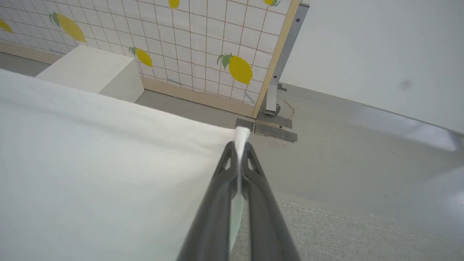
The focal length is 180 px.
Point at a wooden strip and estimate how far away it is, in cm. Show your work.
Position in the image: (161, 87)
Opposite edges: (142, 82), (252, 111)
Size in pixels = √((252 - 142)² + (111 - 82)²) = 114 px
True size ≈ 45.6 cm
Depth = focal length × true size / size in pixels = 180 × 45.6 / 114 = 72.0 cm
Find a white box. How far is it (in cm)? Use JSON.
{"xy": [95, 71], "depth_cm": 56.4}
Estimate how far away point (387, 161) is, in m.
0.68
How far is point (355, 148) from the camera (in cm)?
70.5
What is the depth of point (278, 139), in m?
0.68
